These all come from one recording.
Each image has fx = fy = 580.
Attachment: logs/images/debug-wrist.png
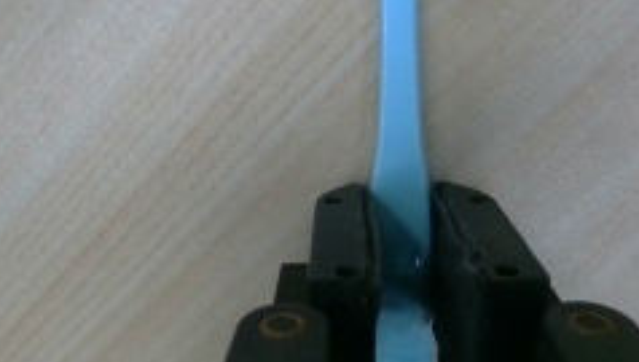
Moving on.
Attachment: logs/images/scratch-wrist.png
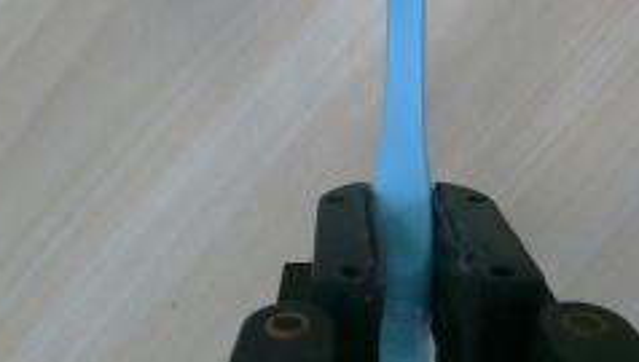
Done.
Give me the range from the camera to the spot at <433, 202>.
About 0.099 m

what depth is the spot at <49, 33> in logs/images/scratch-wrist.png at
About 0.175 m

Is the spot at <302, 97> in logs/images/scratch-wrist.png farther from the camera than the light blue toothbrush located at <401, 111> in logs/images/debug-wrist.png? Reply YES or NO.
YES

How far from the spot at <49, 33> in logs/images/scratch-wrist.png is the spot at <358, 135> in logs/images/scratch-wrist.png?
About 0.095 m

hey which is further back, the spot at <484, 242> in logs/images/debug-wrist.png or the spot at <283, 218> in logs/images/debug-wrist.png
The spot at <283, 218> in logs/images/debug-wrist.png

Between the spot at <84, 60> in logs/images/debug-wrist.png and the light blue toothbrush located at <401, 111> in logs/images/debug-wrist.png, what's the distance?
About 0.054 m

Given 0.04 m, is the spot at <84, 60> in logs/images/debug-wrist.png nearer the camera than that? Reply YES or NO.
NO

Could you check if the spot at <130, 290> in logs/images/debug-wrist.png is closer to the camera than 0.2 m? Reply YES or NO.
YES

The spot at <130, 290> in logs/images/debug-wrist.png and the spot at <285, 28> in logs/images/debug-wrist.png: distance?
About 0.058 m

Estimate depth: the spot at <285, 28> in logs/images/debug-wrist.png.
About 0.098 m

